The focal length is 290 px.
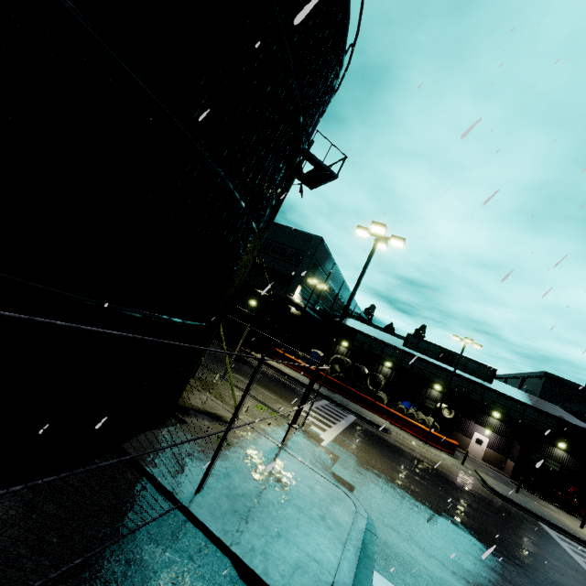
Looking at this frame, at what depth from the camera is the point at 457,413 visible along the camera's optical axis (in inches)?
1308

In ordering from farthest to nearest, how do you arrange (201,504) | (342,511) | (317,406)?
(317,406) → (342,511) → (201,504)

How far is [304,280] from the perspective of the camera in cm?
3425

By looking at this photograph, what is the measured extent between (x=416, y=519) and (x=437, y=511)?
252 centimetres

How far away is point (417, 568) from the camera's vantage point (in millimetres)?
6797

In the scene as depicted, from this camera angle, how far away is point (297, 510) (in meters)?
6.90

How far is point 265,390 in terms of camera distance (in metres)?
17.9

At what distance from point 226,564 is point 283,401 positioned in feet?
42.0

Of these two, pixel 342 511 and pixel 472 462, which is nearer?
pixel 342 511

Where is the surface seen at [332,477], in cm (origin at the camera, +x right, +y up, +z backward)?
(136, -630, -1000)

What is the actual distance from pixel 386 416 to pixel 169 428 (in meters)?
24.5

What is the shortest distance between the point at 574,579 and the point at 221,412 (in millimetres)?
15692

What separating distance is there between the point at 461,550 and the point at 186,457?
9.56 metres

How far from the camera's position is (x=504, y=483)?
2538 cm

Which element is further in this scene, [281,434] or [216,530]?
[281,434]

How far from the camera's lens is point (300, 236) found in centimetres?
3531

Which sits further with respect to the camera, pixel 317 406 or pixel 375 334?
pixel 375 334

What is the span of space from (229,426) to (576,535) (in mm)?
25897

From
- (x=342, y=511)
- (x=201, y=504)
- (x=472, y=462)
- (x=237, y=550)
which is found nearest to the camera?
(x=237, y=550)

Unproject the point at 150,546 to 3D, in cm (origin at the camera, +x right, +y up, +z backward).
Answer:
(-218, -387, -448)

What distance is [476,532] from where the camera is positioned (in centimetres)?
1167

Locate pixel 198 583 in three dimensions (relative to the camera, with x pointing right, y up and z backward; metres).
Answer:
(-1.38, -4.23, -4.26)

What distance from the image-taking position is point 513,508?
18516 millimetres
